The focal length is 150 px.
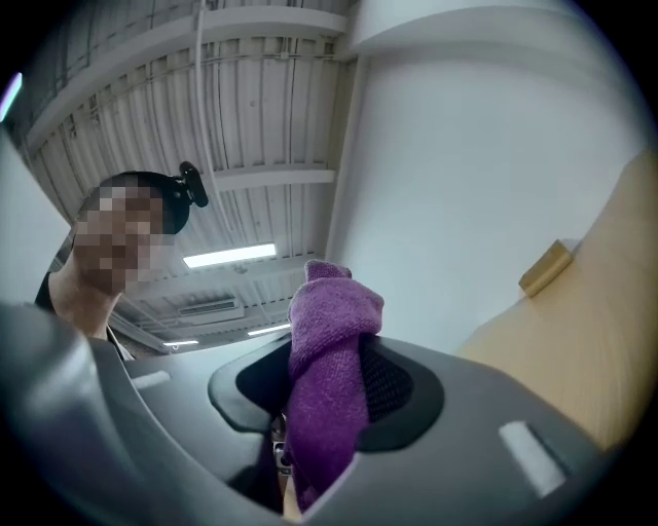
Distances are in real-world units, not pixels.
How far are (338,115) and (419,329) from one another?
2172 millimetres

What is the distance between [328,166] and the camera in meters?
1.778

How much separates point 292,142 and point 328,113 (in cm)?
52.2

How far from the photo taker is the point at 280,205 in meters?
2.058

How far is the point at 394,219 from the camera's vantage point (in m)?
1.171

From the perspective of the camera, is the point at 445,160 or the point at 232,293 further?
the point at 232,293

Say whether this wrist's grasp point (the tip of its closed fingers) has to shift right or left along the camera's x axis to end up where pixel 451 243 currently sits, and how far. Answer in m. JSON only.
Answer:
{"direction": "right", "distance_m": 0.738}

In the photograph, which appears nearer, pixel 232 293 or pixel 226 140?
pixel 226 140

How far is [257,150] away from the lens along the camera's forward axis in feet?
4.748

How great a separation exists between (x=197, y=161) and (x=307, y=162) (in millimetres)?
1286

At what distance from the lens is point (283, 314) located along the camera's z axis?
434.6 centimetres

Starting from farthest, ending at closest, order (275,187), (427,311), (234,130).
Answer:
(275,187) → (234,130) → (427,311)

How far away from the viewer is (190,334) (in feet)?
11.998

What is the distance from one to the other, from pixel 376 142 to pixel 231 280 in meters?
2.829

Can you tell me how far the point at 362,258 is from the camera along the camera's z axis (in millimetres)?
1737

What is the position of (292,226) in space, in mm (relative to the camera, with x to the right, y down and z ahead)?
(-531, -486, 2385)

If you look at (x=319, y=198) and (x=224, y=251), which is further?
(x=319, y=198)

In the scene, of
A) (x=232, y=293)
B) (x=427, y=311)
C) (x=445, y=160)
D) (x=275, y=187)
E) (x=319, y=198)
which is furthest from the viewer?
(x=232, y=293)

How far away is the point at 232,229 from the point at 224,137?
48.38 inches

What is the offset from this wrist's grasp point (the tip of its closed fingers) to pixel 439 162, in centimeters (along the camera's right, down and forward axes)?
(66.1, -60.1, 59.4)

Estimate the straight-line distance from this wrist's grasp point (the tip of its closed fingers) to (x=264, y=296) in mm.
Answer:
3864

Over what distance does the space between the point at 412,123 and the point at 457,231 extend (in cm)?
75.3

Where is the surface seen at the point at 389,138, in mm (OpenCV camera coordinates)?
(483, -919, 977)

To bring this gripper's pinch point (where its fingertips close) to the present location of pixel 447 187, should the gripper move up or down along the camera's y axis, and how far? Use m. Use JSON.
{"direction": "up", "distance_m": 0.449}

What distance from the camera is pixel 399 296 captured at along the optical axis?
4.190 ft

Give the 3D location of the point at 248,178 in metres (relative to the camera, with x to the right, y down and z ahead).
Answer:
(-0.798, -0.811, 1.397)

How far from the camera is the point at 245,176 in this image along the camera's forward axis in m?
1.372
